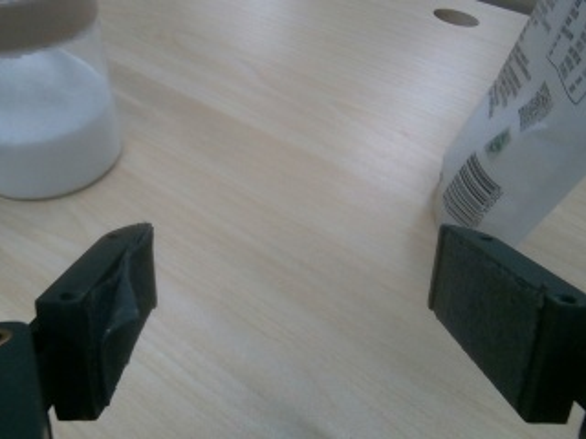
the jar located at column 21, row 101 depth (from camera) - 0.15 meters
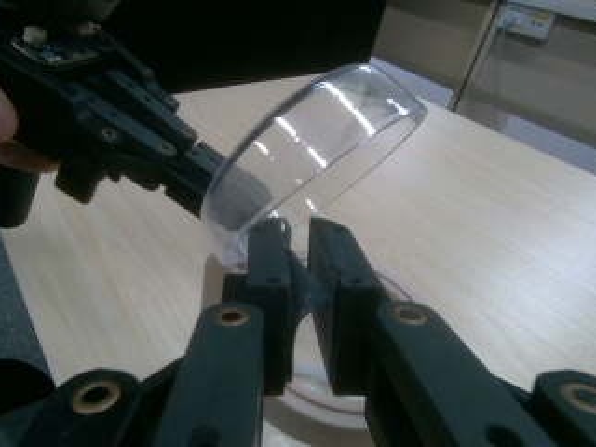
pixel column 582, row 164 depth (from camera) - 1.47 meters
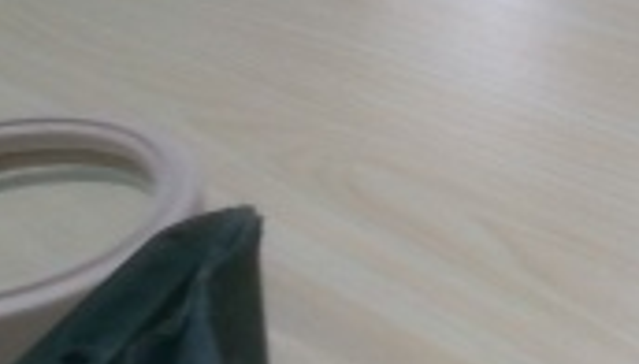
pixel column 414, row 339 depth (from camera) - 0.27 meters
